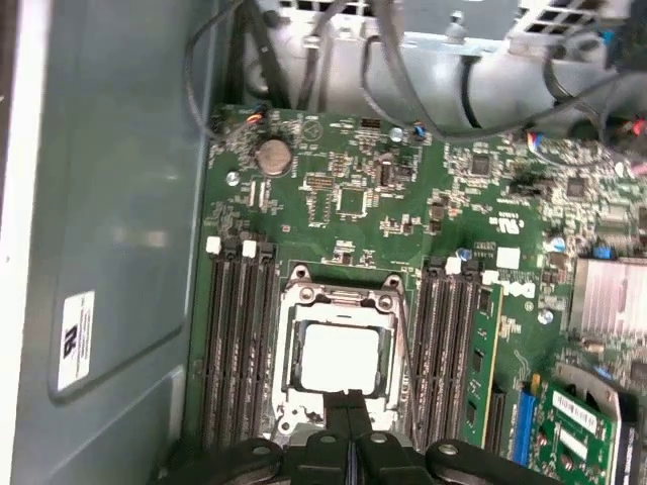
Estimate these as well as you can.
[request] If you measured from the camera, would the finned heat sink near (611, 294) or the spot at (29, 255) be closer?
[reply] The spot at (29, 255) is closest.
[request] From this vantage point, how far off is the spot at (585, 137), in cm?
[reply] Close to 24.7 centimeters.
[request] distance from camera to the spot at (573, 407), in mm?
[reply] About 195 millimeters.
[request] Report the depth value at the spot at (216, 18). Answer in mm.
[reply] About 209 millimeters from the camera.
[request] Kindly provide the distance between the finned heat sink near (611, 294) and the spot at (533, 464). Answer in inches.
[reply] Looks like 4.2 inches.
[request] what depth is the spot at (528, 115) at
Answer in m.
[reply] Close to 0.250 meters.
